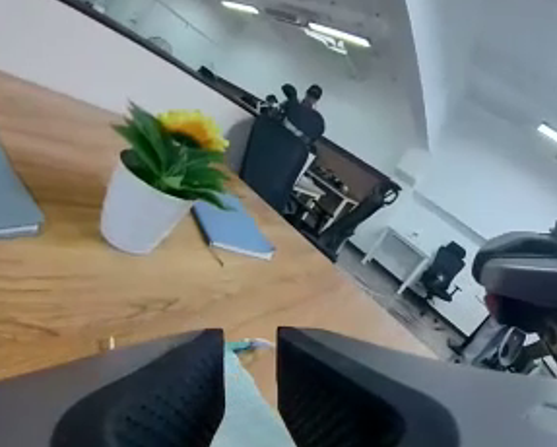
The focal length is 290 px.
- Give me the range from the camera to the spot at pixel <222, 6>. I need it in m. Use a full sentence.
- In this image, the depth of the spot at pixel <222, 6> is roughly 5.235 m.
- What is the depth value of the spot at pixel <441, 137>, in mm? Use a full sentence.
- The spot at pixel <441, 137> lies at roughly 4368 mm from the camera.
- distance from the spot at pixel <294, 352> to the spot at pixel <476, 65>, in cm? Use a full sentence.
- The spot at pixel <294, 352> and the spot at pixel <476, 65> sit about 483.9 cm from each other.
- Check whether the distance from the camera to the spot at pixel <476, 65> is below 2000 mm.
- no
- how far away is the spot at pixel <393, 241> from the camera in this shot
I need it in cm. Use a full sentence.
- Relative to the camera, the spot at pixel <393, 241> sits at a depth of 463.9 cm.
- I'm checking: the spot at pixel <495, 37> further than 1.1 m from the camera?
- yes
